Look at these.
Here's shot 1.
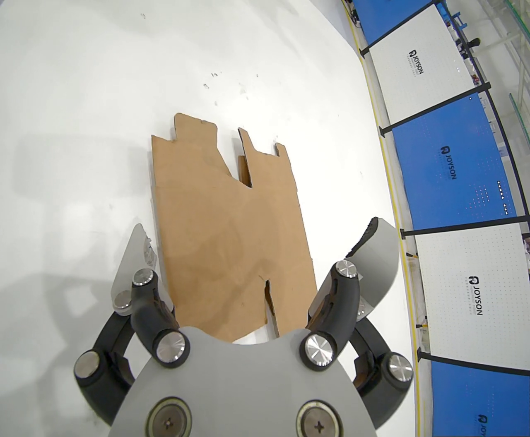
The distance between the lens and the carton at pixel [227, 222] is 17 cm.
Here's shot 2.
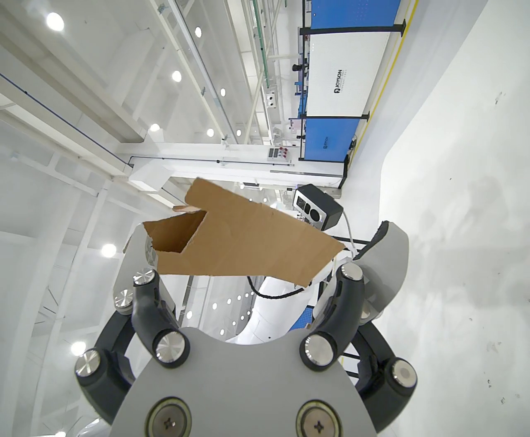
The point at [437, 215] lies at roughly 28 cm from the camera.
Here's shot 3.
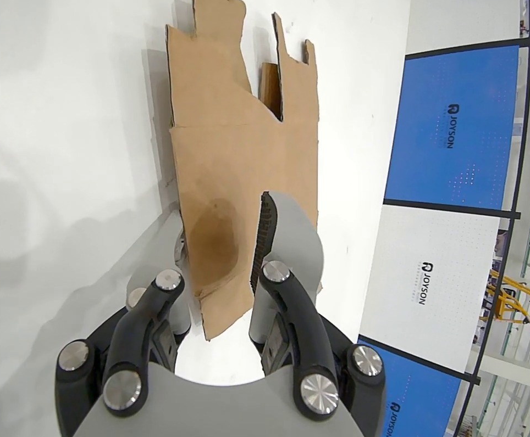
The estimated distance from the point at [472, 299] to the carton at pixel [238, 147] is 301 cm.
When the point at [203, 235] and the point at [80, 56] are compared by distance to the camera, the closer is the point at [80, 56].
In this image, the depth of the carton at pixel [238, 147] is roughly 15 cm.
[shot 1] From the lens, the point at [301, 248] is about 23 cm away.
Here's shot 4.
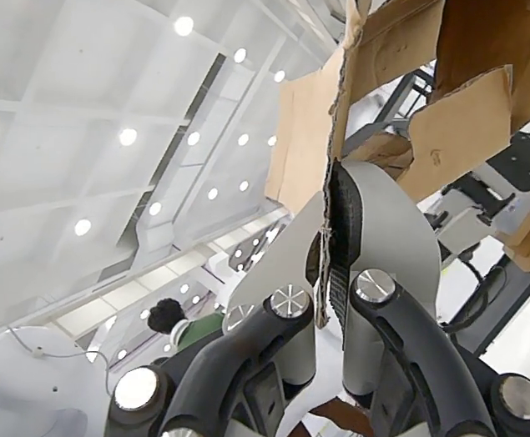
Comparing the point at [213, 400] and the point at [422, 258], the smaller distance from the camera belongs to the point at [213, 400].
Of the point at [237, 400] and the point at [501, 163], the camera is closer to the point at [237, 400].
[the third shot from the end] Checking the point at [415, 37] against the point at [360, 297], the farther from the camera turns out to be the point at [415, 37].
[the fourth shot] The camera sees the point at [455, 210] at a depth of 32 cm.
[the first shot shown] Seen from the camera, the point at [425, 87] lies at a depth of 223 cm.
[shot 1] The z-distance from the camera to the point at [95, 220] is 12 cm.
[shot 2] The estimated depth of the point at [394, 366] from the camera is 7 cm.
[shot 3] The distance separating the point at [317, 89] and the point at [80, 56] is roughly 20 cm.
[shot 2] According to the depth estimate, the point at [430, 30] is 138 cm from the camera.
